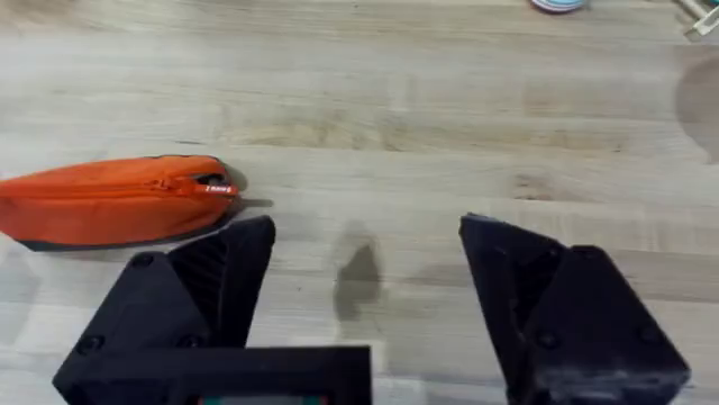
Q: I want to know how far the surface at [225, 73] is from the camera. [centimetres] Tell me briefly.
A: The depth is 47.0 centimetres.
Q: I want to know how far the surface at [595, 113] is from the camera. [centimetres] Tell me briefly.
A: The depth is 43.3 centimetres.
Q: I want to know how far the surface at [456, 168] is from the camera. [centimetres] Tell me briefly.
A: The depth is 42.7 centimetres.
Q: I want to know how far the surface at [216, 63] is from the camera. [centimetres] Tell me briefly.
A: The depth is 47.3 centimetres.
